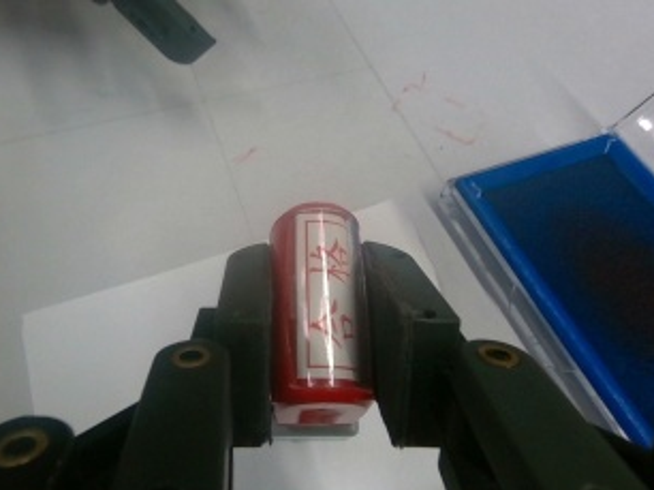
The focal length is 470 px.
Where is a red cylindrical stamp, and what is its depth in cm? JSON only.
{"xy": [321, 362], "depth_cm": 8.4}
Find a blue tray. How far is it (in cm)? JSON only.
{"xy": [620, 264], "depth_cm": 17.6}
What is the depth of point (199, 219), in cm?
20.0
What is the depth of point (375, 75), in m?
0.245
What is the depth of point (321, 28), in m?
0.262
